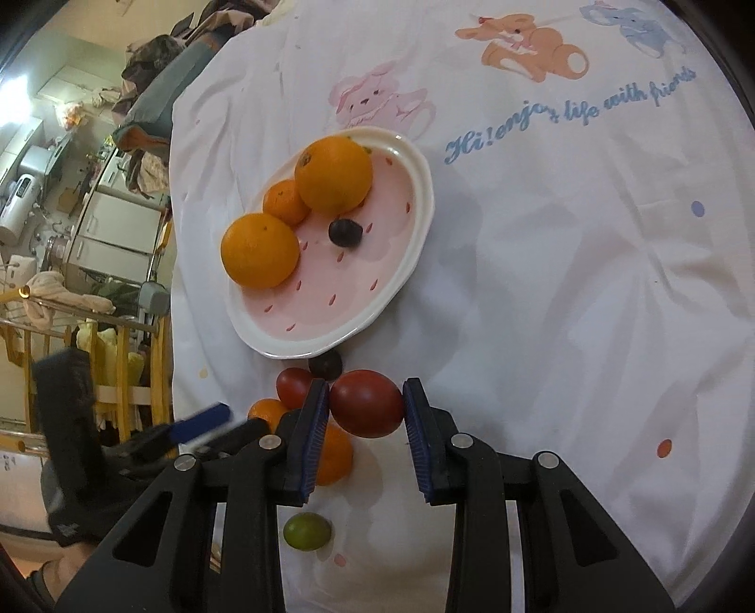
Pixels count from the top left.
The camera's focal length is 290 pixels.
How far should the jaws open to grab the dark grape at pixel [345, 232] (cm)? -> Best guess: 2.5 cm.
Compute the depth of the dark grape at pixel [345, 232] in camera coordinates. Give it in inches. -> Around 7.8 in.
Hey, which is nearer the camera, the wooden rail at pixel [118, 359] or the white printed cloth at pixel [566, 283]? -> The white printed cloth, I think.
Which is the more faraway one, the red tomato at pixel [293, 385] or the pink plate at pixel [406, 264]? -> It would be the red tomato.
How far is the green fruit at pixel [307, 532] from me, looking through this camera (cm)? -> Approximately 15.3 cm.
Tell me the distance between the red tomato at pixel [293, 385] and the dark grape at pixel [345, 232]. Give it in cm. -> Looks like 11.1 cm.
